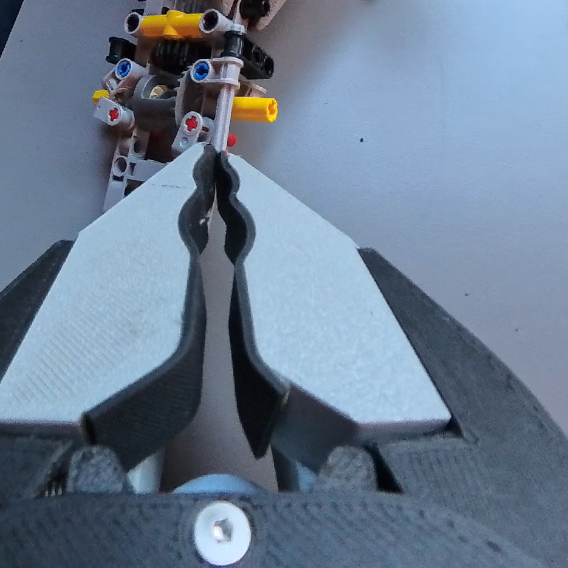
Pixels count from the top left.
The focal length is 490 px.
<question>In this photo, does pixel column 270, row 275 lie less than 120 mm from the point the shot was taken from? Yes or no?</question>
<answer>Yes</answer>
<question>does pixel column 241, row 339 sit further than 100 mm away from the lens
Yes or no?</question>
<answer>No</answer>
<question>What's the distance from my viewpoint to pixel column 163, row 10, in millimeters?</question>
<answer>From the lens, pixel column 163, row 10 is about 150 mm away.</answer>
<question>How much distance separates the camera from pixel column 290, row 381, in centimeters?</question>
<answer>From the lens, pixel column 290, row 381 is about 7.4 cm away.</answer>
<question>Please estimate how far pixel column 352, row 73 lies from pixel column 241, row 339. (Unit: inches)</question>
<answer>Taking depth into account, pixel column 352, row 73 and pixel column 241, row 339 are 5.1 in apart.</answer>
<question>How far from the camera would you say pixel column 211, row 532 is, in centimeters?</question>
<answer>In this image, the depth of pixel column 211, row 532 is roughly 5.7 cm.</answer>
